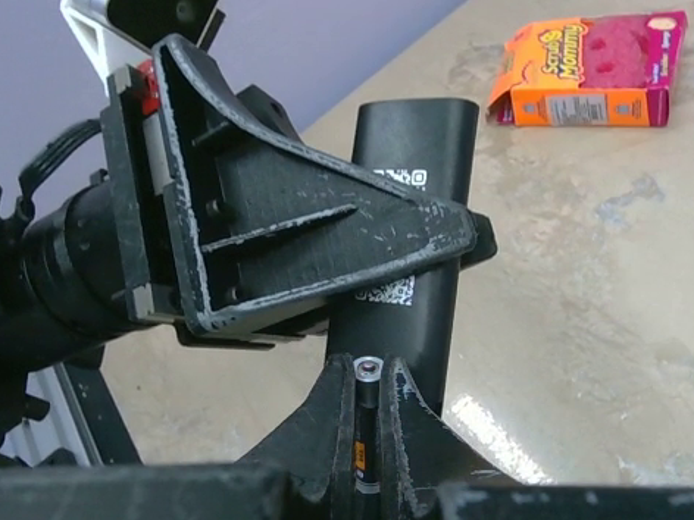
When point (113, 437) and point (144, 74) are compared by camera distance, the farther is point (113, 437).
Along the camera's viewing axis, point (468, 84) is 0.61 meters out.
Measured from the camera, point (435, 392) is 0.16 meters away.
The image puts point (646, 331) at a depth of 0.38 meters.
